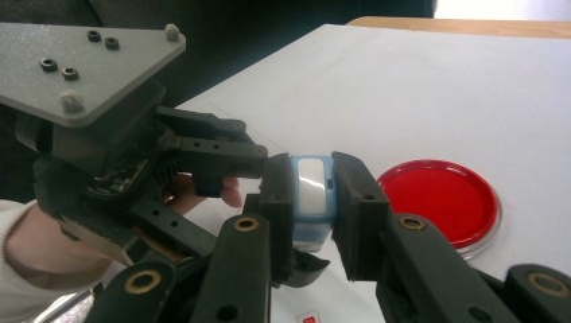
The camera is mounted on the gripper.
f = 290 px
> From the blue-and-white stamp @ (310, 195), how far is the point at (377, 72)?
about 0.33 meters
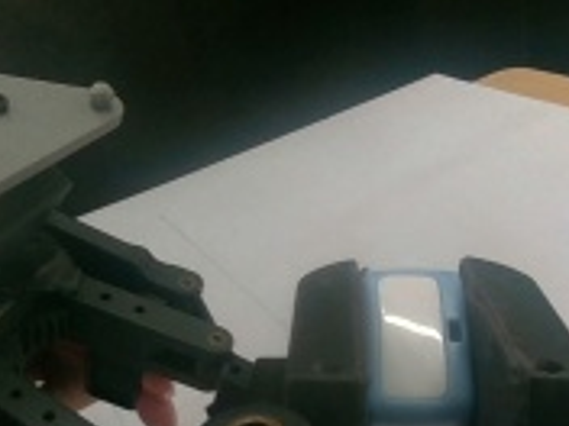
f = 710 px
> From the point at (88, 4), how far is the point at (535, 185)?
about 0.91 meters
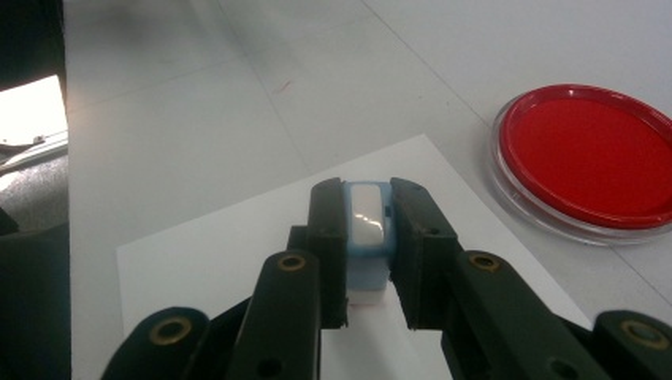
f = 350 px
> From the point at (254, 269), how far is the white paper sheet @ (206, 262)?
about 0.02 meters
